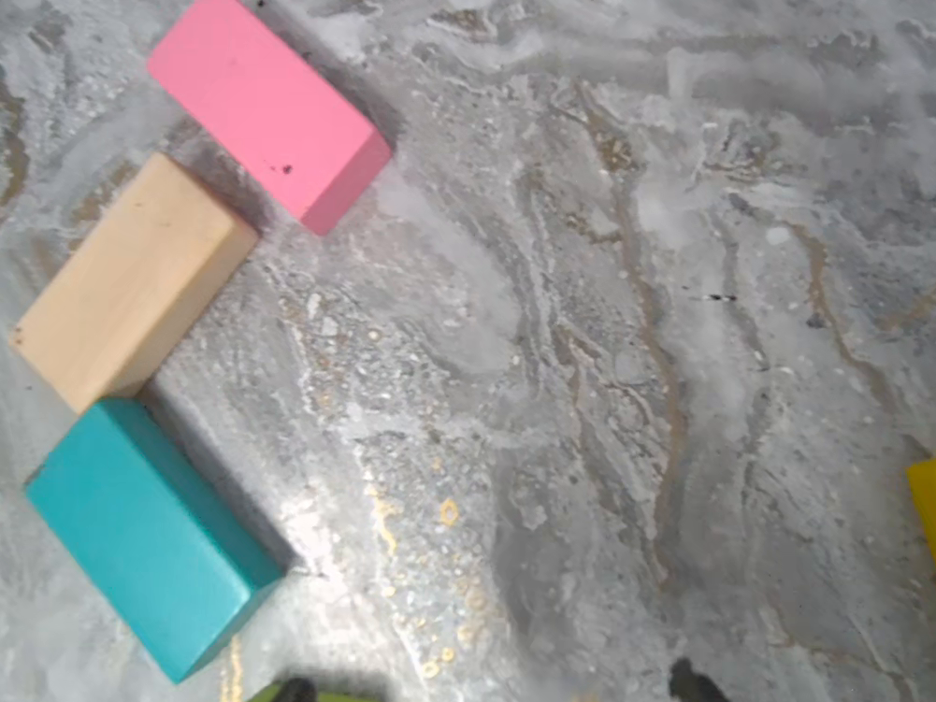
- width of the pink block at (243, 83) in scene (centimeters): 2.7
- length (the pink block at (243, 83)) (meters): 0.062
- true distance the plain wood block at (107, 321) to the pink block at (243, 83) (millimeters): 64
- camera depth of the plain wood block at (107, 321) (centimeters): 15.4
